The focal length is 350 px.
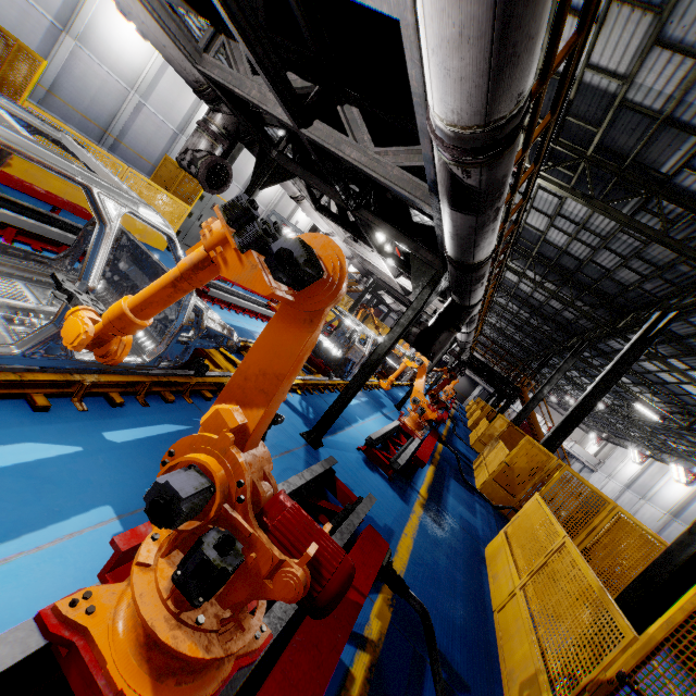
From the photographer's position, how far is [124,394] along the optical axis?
12.0ft

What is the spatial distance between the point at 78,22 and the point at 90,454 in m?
27.0

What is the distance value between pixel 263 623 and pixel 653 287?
52.7ft

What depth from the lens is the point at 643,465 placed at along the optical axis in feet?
115

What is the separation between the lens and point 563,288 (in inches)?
694

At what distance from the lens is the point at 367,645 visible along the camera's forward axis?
297cm

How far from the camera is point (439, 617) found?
3979mm

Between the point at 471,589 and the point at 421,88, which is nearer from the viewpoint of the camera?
the point at 421,88

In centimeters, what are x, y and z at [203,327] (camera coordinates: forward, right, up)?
(359, -148, 21)

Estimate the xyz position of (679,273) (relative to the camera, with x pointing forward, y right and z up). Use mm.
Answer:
(11023, 10489, 2360)

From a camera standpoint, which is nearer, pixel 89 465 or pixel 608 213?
pixel 89 465

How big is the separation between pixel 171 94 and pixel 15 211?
25.5 m

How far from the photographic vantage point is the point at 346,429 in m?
7.40

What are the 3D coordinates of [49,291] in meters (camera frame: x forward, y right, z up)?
(3.71, -3.18, 0.60)

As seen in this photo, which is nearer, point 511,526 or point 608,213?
point 511,526

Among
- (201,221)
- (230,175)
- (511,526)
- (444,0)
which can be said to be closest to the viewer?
(444,0)

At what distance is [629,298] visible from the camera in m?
14.3

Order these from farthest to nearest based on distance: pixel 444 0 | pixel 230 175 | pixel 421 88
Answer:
1. pixel 230 175
2. pixel 421 88
3. pixel 444 0

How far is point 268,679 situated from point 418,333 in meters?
5.09

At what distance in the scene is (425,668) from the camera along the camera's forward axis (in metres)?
3.19

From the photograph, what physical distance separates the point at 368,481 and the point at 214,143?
6097mm

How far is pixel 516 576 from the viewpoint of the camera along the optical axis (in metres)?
5.06

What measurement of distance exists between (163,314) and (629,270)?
15097mm
